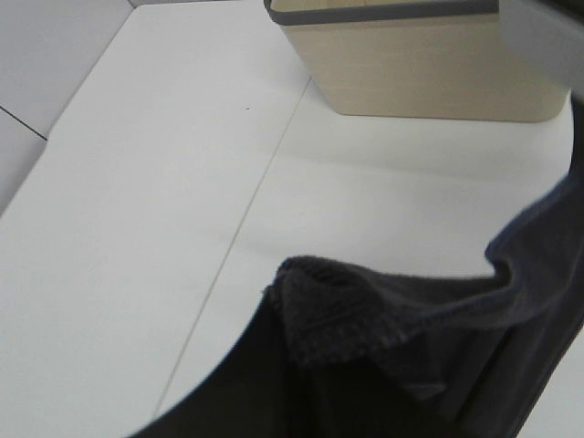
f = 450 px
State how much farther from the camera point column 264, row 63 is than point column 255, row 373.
Approx. 765 millimeters
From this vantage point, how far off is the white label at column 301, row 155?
Not visible
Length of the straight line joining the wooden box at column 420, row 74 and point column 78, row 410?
Approx. 647 millimeters
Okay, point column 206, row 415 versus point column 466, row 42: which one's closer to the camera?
Point column 206, row 415
